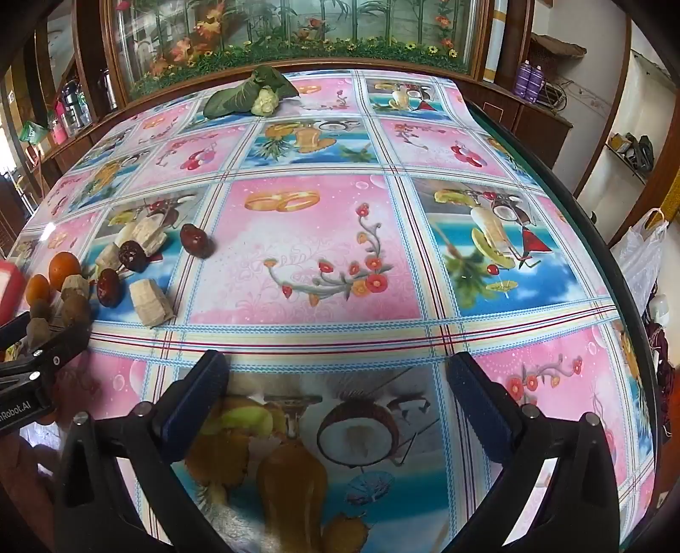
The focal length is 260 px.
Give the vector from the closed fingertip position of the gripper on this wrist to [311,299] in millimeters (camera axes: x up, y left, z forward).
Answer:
(27, 14, 5)

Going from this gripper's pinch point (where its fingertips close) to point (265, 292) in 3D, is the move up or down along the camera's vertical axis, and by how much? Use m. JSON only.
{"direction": "up", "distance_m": 0.030}

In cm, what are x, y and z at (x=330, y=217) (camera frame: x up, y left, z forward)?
(4.2, 0.5, 17.0)

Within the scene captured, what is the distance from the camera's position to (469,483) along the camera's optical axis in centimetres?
7.8

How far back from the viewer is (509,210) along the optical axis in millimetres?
186

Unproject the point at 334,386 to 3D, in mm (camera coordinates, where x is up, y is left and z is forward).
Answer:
(-46, 1, 108)

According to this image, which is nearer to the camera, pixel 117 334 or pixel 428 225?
pixel 117 334

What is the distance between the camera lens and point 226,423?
95 mm

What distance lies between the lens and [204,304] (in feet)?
0.43

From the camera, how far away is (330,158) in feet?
0.71

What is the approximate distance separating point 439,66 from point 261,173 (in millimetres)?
1238

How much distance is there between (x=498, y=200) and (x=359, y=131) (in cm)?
16.6

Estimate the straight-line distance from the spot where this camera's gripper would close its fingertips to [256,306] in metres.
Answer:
0.05

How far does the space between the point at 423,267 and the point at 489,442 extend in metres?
0.10

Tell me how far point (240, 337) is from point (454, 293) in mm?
116

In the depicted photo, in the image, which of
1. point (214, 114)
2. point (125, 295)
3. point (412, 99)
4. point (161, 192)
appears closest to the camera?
point (125, 295)

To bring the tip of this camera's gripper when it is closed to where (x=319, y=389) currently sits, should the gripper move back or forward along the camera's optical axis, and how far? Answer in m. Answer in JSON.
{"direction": "back", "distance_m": 0.023}

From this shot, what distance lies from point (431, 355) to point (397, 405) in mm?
30

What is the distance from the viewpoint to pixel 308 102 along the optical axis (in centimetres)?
32.8

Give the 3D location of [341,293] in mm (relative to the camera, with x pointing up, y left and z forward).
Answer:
(-7, -2, 136)

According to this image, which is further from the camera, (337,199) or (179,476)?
(337,199)

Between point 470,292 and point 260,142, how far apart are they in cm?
24.6

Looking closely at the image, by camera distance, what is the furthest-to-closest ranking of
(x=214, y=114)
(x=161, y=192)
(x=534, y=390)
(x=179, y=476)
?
(x=214, y=114)
(x=161, y=192)
(x=534, y=390)
(x=179, y=476)

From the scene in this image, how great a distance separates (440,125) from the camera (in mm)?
294

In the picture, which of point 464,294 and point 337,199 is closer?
point 464,294

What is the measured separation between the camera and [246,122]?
0.29 metres

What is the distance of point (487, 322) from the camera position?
0.12m
